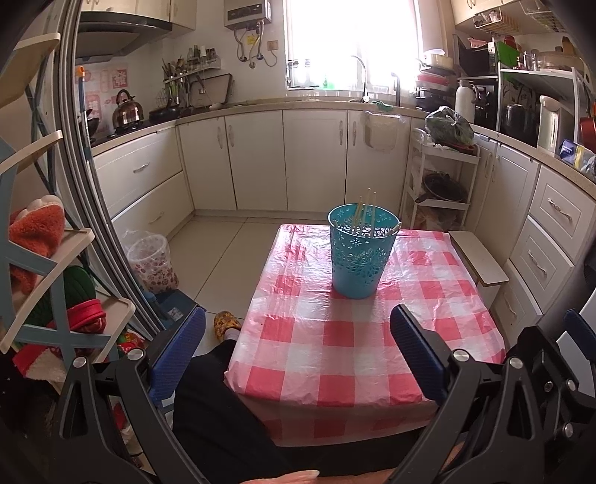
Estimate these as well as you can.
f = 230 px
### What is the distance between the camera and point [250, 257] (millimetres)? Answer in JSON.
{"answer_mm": 1270}

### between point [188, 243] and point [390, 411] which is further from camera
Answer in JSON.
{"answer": "point [188, 243]"}

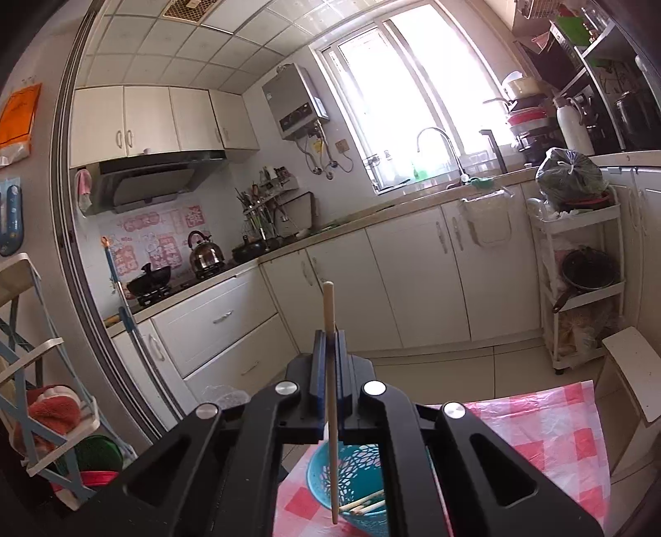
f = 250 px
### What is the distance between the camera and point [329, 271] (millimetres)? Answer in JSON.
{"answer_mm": 1346}

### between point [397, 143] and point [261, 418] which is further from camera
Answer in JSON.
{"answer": "point [397, 143]"}

